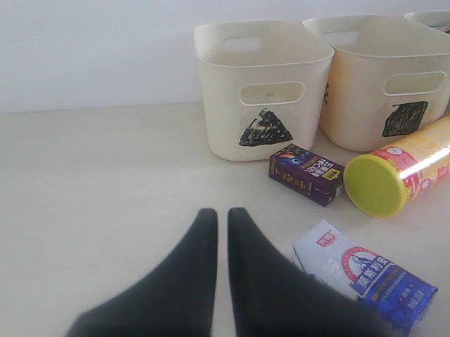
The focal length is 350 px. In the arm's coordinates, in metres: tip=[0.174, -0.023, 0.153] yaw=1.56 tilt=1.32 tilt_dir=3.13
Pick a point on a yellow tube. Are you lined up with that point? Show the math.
Yellow tube: pixel (387, 178)
Spot straight below the gripper: below the image
Gap right in the image ≈ 0.156 m
Gap up in the image ≈ 0.184 m
Image right, in the arm's axes = (cos(yaw), sin(yaw)) = (cos(1.56), sin(1.56)) = (0.011, 1.000)
Image up, in the arm's axes = (-sin(yaw), cos(yaw)) = (-1.000, 0.011)
Move = gap right × image right + gap up × image up = 0.156 × (0.011, 1.000) + 0.184 × (-1.000, 0.011) = (-0.182, 0.158) m
Goal = tip + move = (0.174, -0.023) + (-0.182, 0.158) = (-0.008, 0.135) m
Distance to move = √((-0.182)² + 0.158²) = 0.241 m
Lined up (within 0.02 m)? 0.241 ≥ 0.02, so no
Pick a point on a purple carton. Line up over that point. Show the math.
Purple carton: pixel (311, 175)
Spot straight below the gripper: below the image
Gap right in the image ≈ 0.099 m
Gap up in the image ≈ 0.233 m
Image right, in the arm's axes = (cos(yaw), sin(yaw)) = (cos(1.56), sin(1.56)) = (0.011, 1.000)
Image up, in the arm's axes = (-sin(yaw), cos(yaw)) = (-1.000, 0.011)
Move = gap right × image right + gap up × image up = 0.099 × (0.011, 1.000) + 0.233 × (-1.000, 0.011) = (-0.232, 0.102) m
Goal = tip + move = (0.174, -0.023) + (-0.232, 0.102) = (-0.058, 0.079) m
Distance to move = √((-0.232)² + 0.102²) = 0.253 m
Already lined up (within 0.02 m)? 0.253 ≥ 0.02, so no
